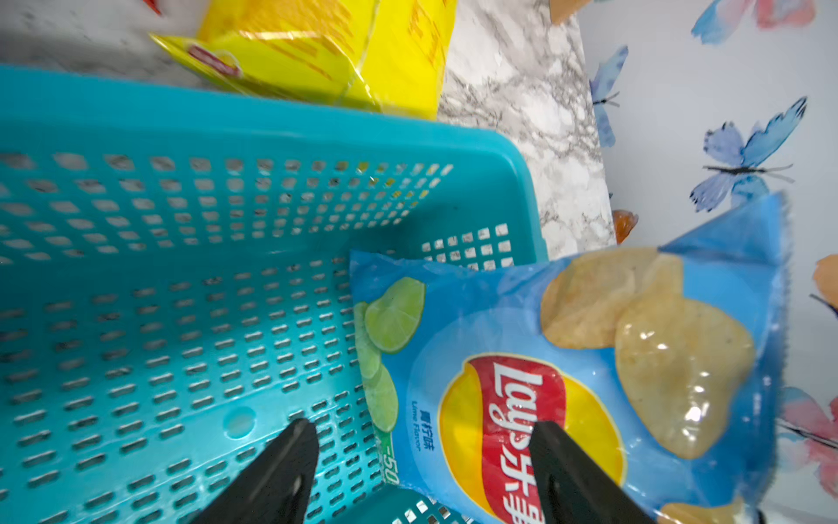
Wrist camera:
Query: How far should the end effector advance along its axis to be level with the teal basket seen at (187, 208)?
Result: 0.06 m
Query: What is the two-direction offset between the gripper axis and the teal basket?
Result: 0.10 m to the left and 0.05 m up
